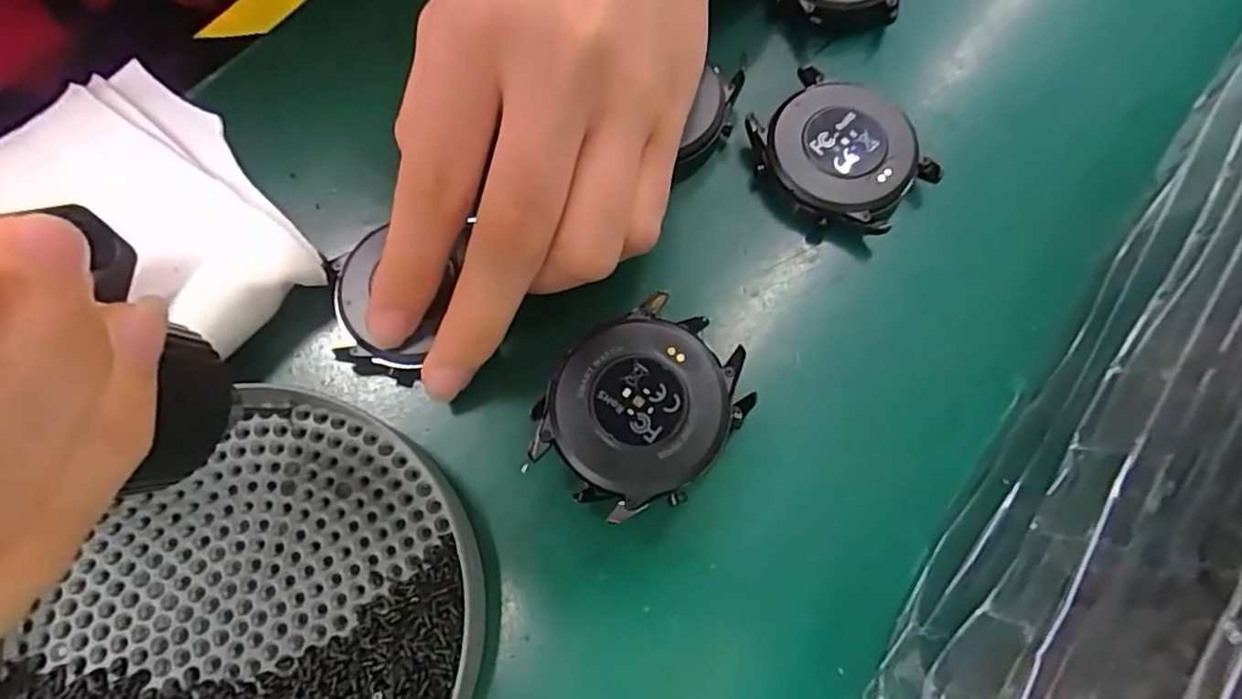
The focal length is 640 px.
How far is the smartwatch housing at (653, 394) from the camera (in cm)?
16.2
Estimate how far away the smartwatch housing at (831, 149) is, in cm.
19.1
